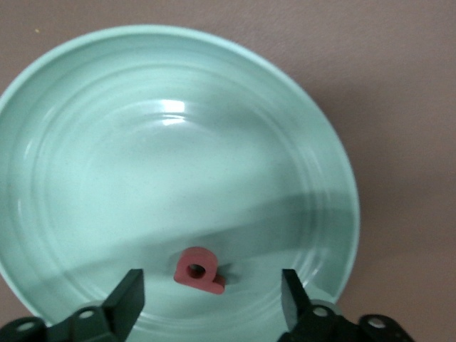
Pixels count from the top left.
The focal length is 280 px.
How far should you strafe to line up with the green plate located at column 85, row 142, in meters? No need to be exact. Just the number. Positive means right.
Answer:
-0.07
